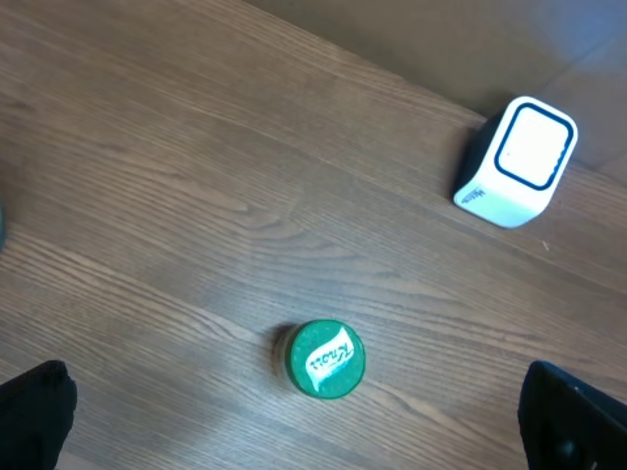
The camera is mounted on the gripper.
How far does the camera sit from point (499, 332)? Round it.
roughly 50 centimetres

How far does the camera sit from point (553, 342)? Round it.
roughly 52 centimetres

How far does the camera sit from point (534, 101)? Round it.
roughly 49 centimetres

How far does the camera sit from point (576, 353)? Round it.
roughly 52 centimetres

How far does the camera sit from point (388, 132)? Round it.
roughly 54 centimetres

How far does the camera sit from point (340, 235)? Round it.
roughly 48 centimetres

